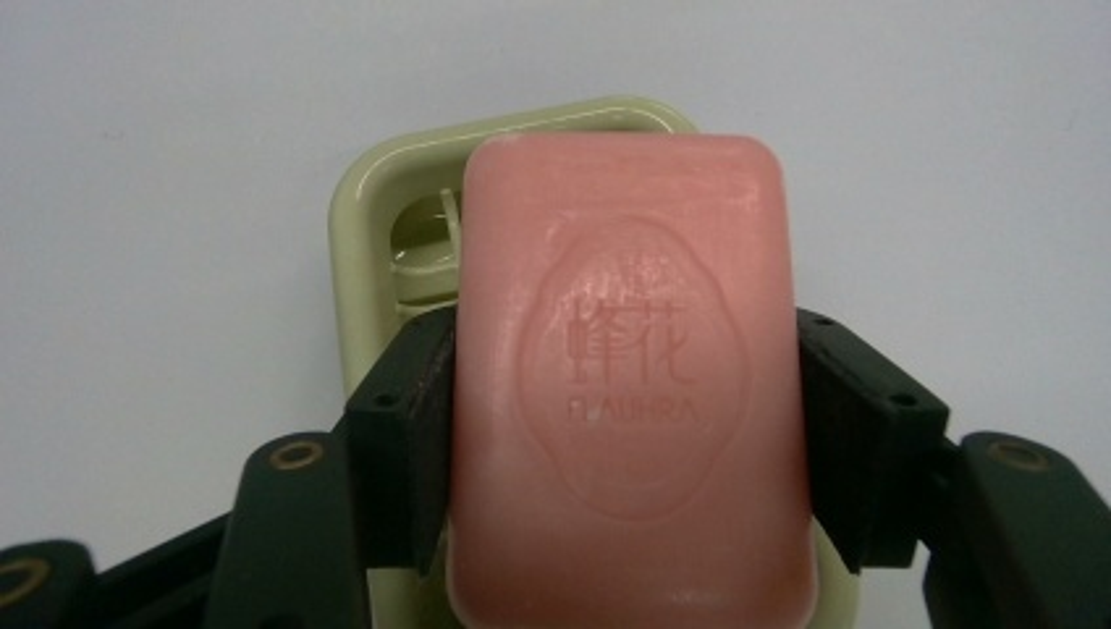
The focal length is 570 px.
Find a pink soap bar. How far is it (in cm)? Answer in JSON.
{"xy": [630, 499], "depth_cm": 7.2}
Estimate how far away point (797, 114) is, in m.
0.17
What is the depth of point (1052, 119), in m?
0.17
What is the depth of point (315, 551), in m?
0.05
